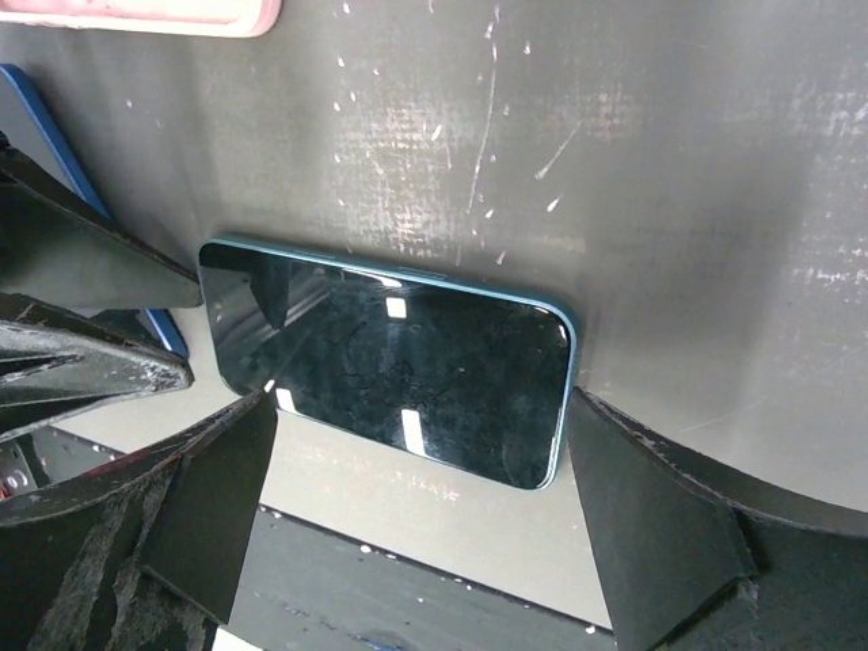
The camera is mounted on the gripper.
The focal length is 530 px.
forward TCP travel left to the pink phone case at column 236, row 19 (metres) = 0.103
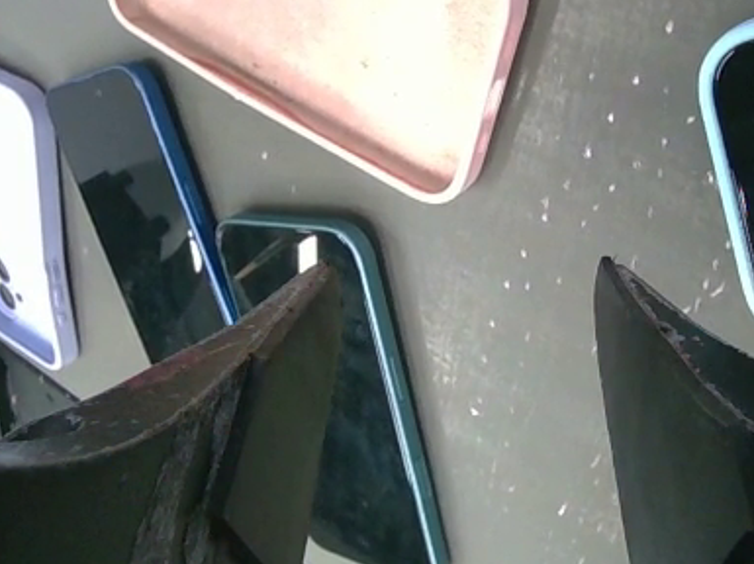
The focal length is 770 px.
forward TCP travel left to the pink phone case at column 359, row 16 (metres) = 0.098
